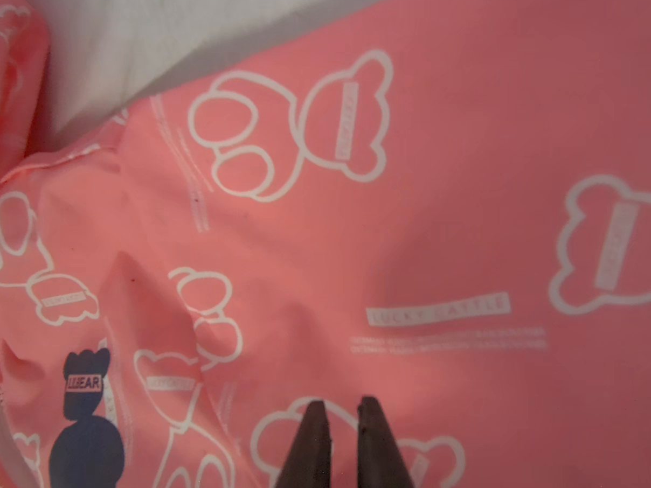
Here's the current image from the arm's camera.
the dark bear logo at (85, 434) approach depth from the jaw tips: 36 mm
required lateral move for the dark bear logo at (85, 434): left
